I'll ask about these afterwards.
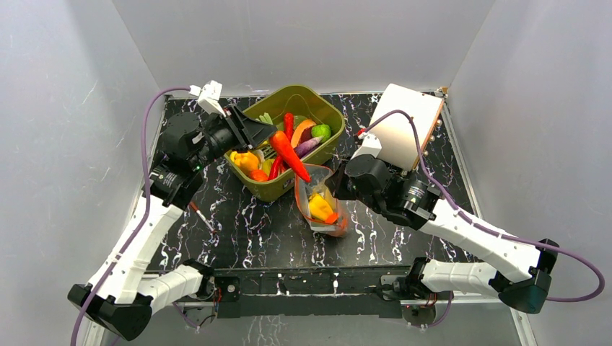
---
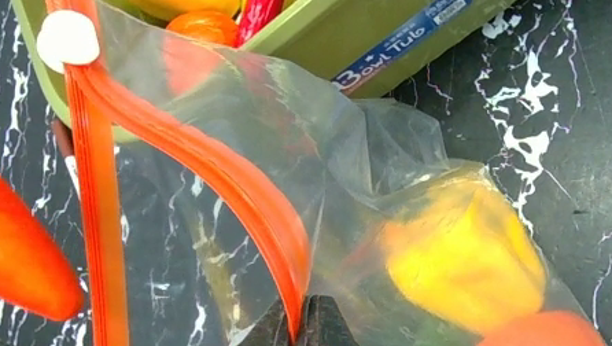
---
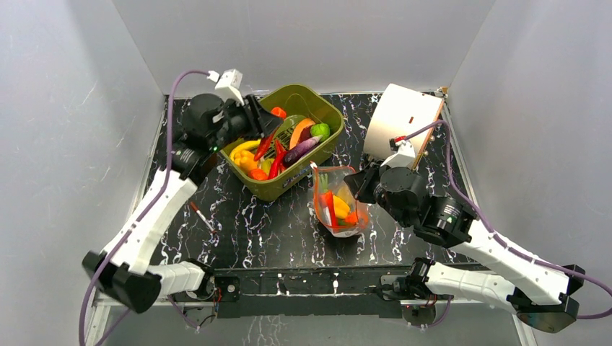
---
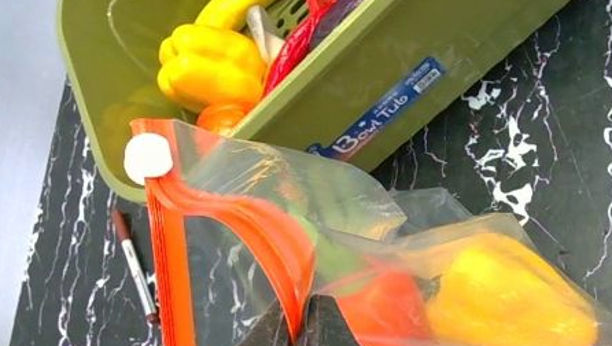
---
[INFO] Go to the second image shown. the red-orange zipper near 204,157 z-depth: 15 centimeters.
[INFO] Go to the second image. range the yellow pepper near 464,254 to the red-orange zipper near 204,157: 21 centimeters.
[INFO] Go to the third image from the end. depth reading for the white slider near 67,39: 17 centimeters.
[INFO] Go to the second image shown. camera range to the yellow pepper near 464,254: 32 centimeters.
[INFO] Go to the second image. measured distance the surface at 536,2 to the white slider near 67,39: 30 centimeters.
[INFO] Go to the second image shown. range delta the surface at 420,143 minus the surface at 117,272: 20 centimeters.
